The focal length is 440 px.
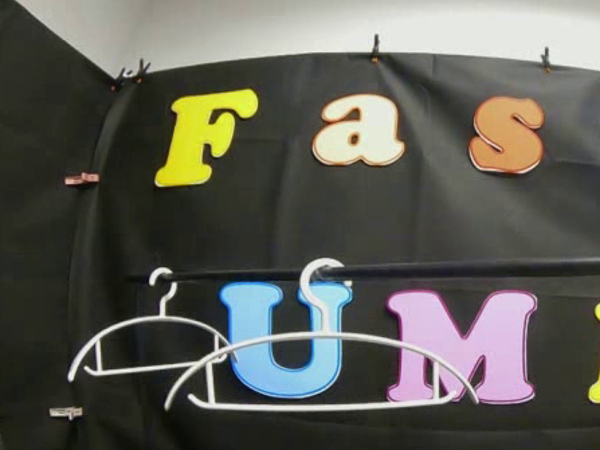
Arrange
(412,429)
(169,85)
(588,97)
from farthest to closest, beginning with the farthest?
1. (169,85)
2. (588,97)
3. (412,429)

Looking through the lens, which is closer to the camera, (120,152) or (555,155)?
(555,155)

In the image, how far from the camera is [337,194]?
3.542 feet

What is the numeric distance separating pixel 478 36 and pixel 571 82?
1.423 feet

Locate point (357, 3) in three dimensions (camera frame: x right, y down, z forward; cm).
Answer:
(13.4, -97.1, 146.7)

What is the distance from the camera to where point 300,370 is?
0.96m

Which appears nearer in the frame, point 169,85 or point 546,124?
point 546,124

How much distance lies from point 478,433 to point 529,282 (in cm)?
43.0

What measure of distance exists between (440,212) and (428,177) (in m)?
0.11

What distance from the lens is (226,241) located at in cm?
109.8

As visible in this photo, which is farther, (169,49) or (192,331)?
(169,49)

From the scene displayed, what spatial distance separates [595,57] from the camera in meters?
1.13

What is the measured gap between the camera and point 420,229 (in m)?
1.01

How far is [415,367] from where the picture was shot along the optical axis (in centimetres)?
89.4

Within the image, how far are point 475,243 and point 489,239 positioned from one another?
37 millimetres

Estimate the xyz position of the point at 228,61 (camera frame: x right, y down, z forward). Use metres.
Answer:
(-0.266, -0.580, 1.280)

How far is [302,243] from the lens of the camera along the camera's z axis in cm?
105.6

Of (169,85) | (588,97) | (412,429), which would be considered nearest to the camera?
(412,429)

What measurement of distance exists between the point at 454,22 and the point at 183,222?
1.24m

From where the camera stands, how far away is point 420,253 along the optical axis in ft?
3.24

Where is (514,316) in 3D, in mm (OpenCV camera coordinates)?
(485, 237, 873)

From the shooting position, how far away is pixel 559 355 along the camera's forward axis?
82.1 cm

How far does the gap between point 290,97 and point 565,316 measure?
991 millimetres
